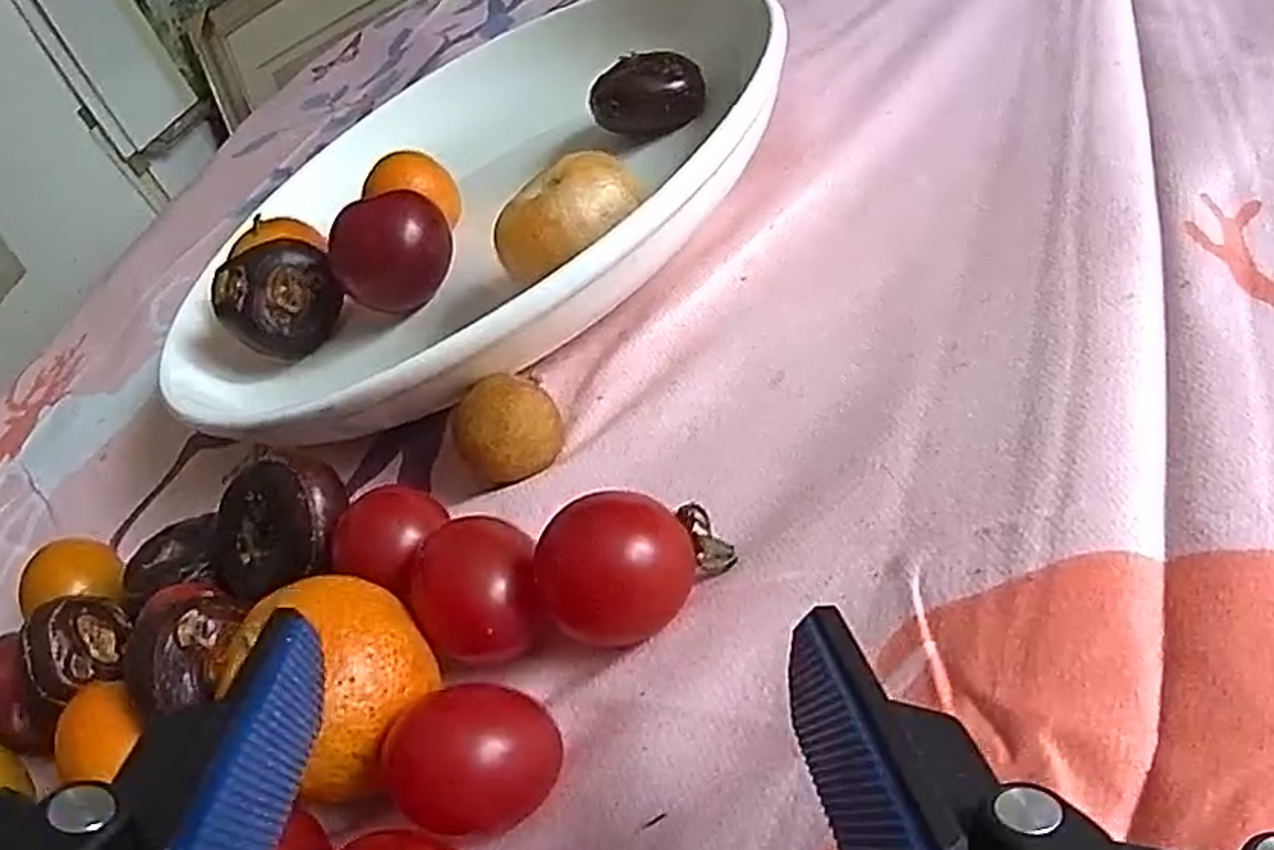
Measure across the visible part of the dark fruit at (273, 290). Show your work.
Actual span ≈ 4.3 cm
Endpoints: (252, 249), (307, 354)
Apparent span = √((307 - 252)² + (354 - 249)²) = 119 px
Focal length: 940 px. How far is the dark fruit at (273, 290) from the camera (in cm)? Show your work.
Depth = focal length × actual span / apparent span = 940 × 4.3 / 119 = 34.0 cm
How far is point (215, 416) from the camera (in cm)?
26.8
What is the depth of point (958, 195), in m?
0.226
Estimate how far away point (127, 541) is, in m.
0.318
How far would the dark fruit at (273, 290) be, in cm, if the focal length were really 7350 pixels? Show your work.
Depth = focal length × actual span / apparent span = 7350 × 4.3 / 119 = 265.6 cm
